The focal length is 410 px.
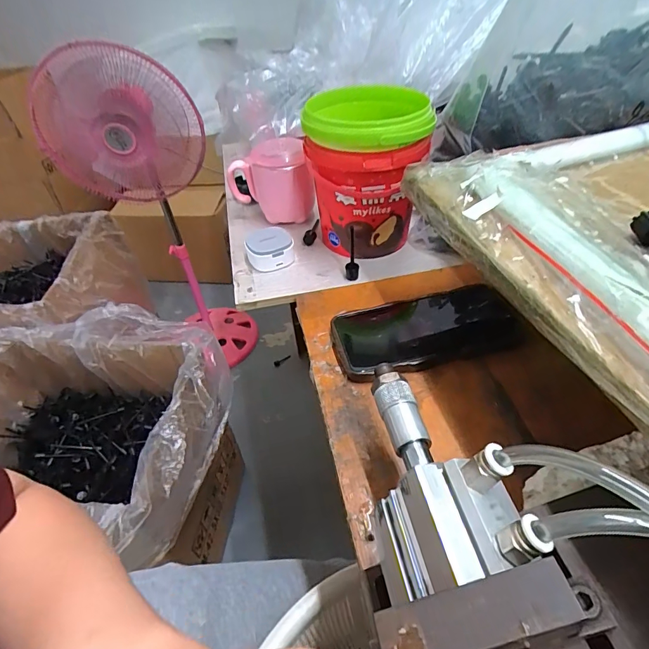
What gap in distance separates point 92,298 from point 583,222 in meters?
1.046

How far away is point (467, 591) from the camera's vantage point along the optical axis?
0.151 m

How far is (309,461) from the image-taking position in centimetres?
112.4

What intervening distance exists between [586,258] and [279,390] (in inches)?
43.57

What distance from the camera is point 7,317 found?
90.9 centimetres

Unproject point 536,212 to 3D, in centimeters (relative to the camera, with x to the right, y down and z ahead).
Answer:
(12.8, -6.8, 24.9)

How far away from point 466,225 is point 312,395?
1.025 m

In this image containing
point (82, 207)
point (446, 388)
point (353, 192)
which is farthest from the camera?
point (82, 207)

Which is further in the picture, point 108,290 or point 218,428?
point 108,290

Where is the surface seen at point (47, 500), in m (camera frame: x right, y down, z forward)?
(-0.179, 0.114, 0.267)

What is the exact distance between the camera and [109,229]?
1.193 metres

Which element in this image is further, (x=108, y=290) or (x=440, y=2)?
(x=108, y=290)

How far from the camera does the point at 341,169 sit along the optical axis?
412 millimetres

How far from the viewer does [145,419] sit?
820mm

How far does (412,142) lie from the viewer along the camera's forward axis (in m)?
0.398

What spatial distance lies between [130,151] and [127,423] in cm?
57.7

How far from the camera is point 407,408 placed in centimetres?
24.4

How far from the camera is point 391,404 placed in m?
0.247

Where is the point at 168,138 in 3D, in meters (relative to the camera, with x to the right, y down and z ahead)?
(-0.382, -0.457, 1.014)

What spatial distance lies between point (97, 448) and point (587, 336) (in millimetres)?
860

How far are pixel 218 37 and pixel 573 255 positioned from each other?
1.291m

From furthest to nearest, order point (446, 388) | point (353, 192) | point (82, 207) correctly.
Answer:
point (82, 207) → point (353, 192) → point (446, 388)

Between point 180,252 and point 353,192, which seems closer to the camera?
point 353,192
